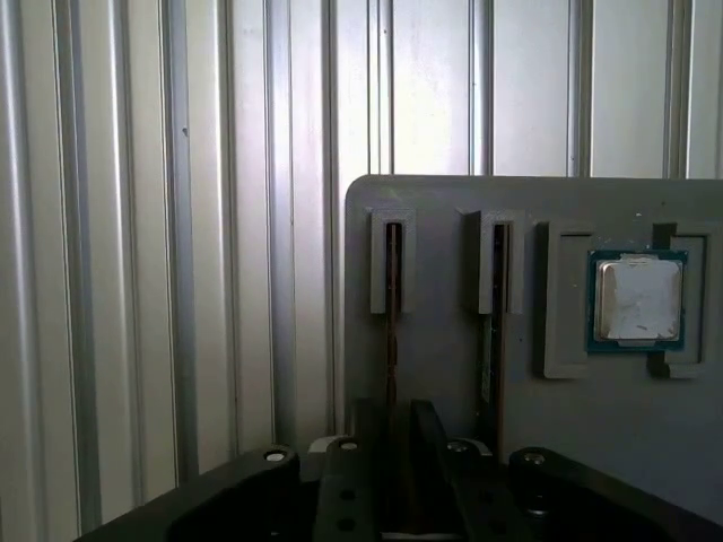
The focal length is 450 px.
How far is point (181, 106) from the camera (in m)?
0.171
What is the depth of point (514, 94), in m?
0.173
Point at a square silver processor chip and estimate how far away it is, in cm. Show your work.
Location: (638, 294)
Edge pixels: (636, 342), (640, 254)
Size in the image = sqrt((640 - 636)**2 + (342 - 254)**2) = 88 px
True size ~ 3.2 cm
Distance = focal length * true size / size in the image = 450 * 3.2 / 88 = 16.4 cm
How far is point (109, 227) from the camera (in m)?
0.172
